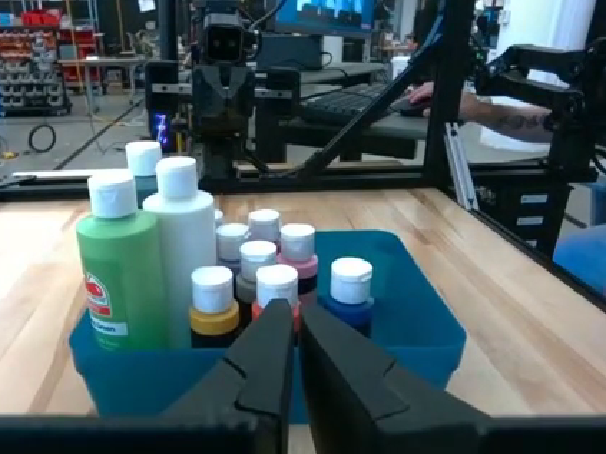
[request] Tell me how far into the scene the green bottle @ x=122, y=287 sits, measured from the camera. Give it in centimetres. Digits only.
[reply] 26.0
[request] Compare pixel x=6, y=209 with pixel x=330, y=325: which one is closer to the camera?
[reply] pixel x=330, y=325
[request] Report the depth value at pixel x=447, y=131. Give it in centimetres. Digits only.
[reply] 78.1
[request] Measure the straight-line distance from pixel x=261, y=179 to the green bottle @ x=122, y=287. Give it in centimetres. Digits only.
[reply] 50.8
